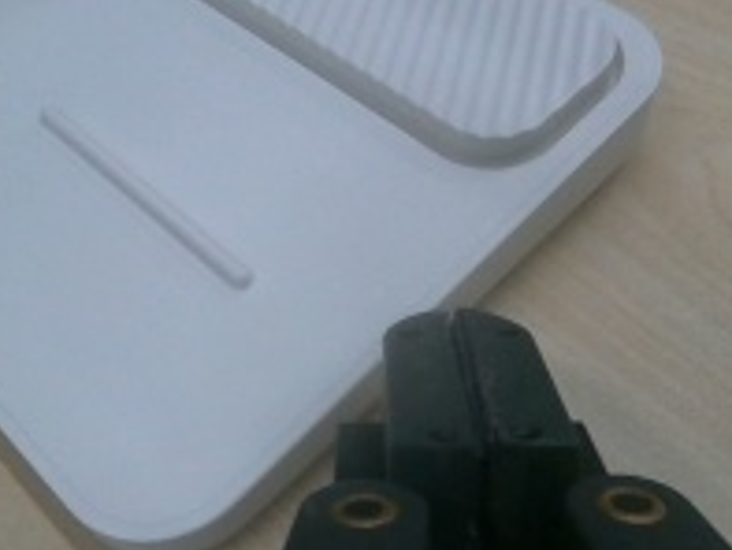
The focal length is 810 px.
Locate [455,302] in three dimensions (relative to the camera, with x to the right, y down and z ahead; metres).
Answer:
(0.013, 0.004, 0.116)

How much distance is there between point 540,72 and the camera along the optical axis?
14.2 centimetres

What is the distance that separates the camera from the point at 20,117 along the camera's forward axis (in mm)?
145

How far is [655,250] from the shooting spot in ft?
0.46

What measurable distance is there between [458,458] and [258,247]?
0.07m

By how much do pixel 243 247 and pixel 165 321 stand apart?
17mm

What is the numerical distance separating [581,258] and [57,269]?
0.09 m

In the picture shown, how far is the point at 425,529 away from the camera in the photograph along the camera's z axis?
0.07 metres

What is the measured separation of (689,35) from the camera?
0.556 feet

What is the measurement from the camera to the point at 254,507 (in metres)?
0.11

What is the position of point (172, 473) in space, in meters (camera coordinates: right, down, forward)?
(-0.028, 0.029, 0.115)

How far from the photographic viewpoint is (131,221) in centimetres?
13.8

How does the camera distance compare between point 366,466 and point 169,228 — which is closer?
point 366,466

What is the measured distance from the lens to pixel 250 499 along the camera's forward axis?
4.45 inches

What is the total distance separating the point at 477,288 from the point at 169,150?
6.0cm

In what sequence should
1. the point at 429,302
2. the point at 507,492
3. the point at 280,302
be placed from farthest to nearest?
the point at 280,302 → the point at 429,302 → the point at 507,492

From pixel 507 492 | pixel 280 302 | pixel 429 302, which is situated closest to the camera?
pixel 507 492

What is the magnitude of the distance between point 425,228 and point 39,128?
0.230 feet

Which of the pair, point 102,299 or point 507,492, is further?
point 102,299

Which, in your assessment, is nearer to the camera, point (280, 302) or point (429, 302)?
point (429, 302)

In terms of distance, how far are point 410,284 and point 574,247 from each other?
39 mm

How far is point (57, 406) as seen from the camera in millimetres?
122

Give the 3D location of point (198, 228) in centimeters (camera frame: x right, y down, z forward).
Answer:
(-2.8, -0.8, 13.5)
